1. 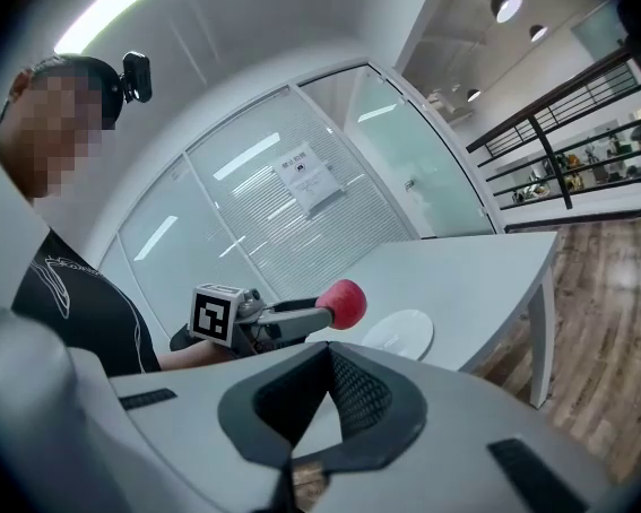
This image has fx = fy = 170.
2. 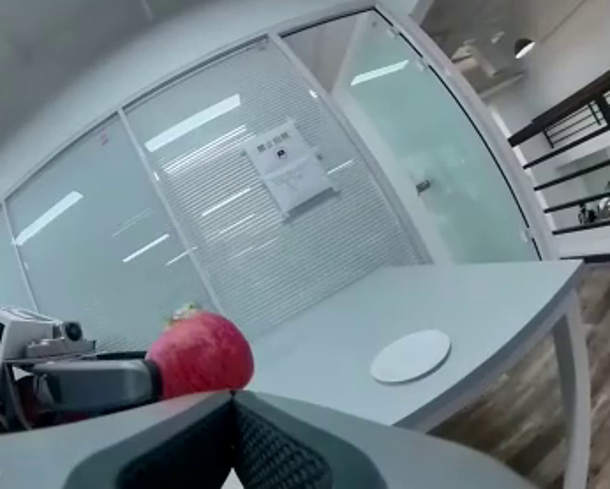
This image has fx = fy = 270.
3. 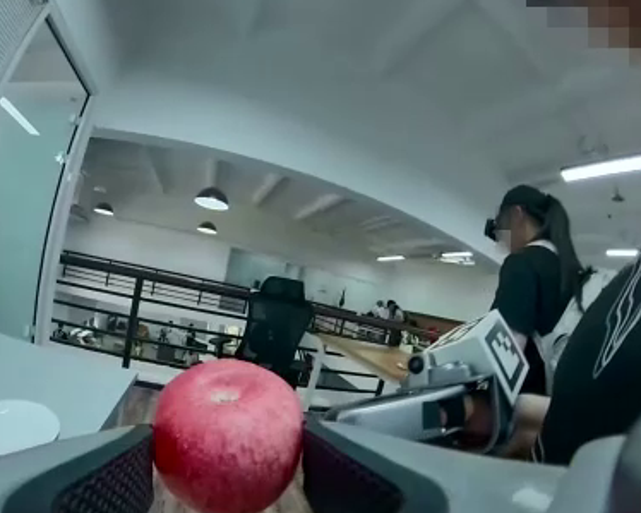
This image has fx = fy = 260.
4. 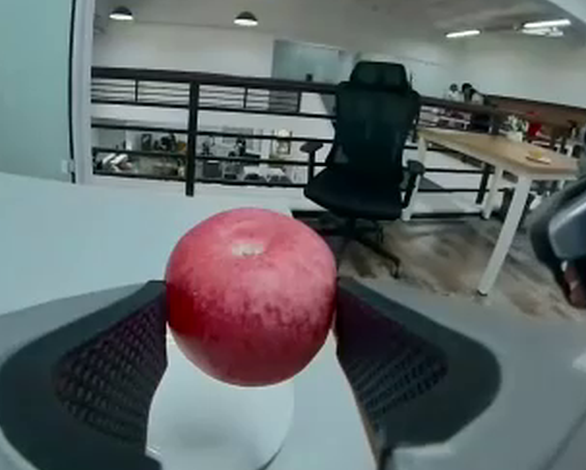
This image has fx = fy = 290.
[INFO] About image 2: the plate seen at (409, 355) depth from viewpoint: 47.9 cm
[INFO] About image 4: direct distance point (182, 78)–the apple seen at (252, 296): 206.0 cm
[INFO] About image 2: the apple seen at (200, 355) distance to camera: 14.8 cm
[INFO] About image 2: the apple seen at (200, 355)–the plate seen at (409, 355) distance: 44.6 cm
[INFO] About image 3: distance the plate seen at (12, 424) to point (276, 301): 178.2 cm
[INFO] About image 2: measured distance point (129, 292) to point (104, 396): 141.8 cm
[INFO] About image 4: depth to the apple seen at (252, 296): 9.0 cm
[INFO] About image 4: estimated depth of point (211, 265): 9.2 cm
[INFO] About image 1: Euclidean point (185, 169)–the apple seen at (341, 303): 173.1 cm
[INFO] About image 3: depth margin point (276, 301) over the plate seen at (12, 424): 177.6 cm
